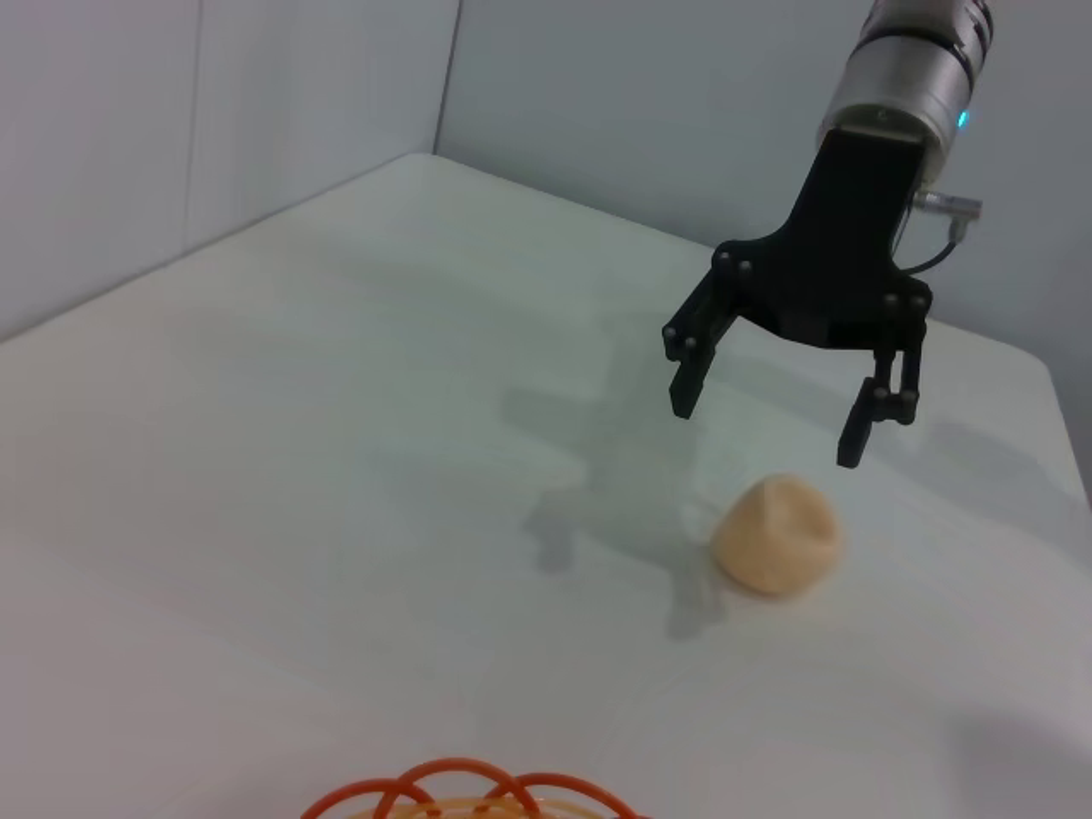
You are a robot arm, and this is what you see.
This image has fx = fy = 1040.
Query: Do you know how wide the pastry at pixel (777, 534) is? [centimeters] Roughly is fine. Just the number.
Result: 5
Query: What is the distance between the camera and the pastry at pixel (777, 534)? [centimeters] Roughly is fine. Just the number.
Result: 49
